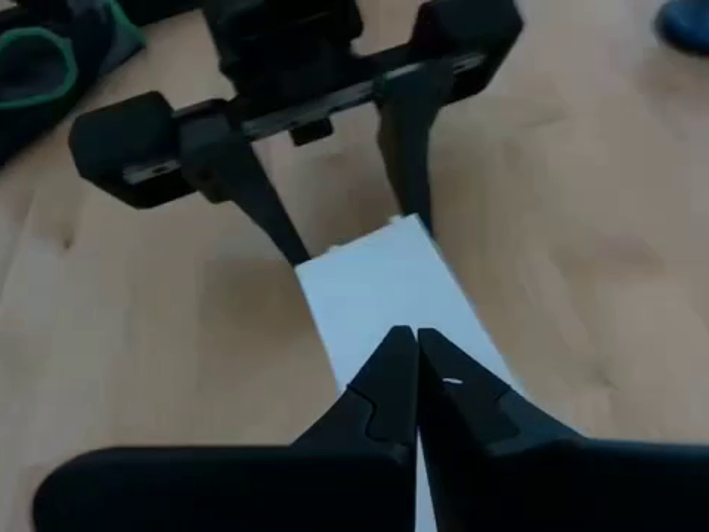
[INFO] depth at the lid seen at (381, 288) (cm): 17.8
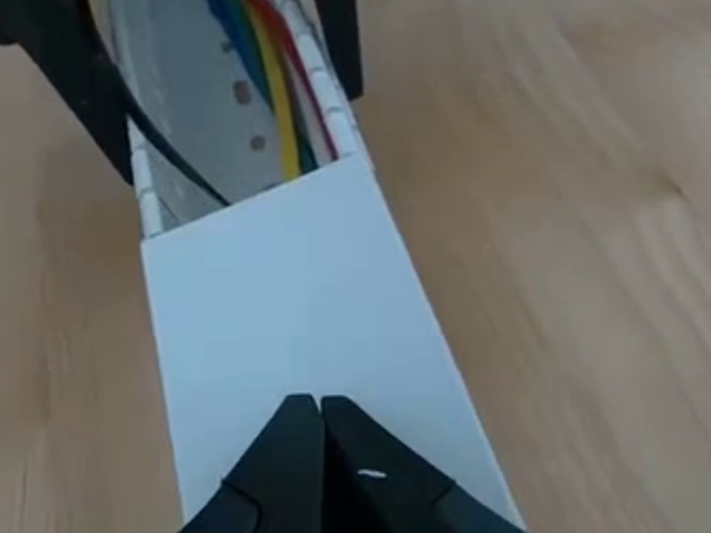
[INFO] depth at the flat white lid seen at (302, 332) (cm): 11.4
